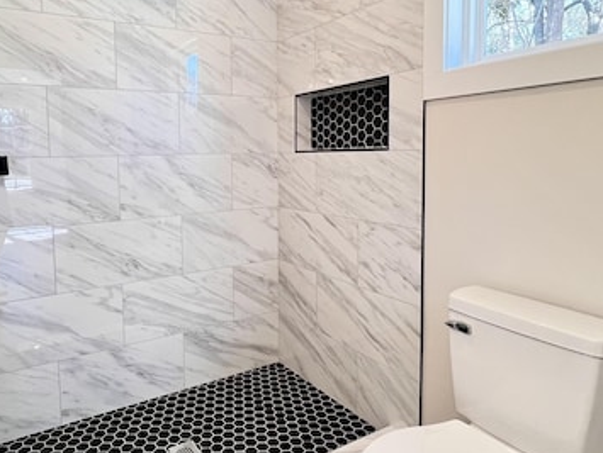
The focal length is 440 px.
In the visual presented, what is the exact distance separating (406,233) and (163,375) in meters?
1.39

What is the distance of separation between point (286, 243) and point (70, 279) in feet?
3.83

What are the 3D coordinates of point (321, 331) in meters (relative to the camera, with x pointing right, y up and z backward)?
(0.07, -0.53, -2.35)

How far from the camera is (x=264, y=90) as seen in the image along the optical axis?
238cm

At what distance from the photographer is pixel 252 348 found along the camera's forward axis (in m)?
2.54

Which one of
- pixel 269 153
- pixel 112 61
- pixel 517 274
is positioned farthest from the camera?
pixel 269 153

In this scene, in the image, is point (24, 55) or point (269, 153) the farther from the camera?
point (269, 153)

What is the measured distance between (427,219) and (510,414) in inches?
26.9

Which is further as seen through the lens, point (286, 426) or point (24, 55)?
point (286, 426)

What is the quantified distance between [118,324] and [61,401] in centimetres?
41

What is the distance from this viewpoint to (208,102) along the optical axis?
7.13 ft

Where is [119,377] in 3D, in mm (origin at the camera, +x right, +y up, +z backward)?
(-901, -734, -2066)

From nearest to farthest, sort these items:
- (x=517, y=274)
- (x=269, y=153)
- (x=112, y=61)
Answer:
(x=517, y=274)
(x=112, y=61)
(x=269, y=153)

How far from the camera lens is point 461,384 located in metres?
1.54

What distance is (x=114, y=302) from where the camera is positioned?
78.9 inches

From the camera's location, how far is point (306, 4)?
2.17 metres

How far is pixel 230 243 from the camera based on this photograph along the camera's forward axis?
2368 mm

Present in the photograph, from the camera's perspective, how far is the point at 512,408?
1422 millimetres

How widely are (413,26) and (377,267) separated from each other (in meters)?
1.00

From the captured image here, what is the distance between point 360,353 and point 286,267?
0.63 meters

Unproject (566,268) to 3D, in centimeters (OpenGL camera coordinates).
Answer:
(74, -11, -144)

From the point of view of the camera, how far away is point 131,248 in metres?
2.03
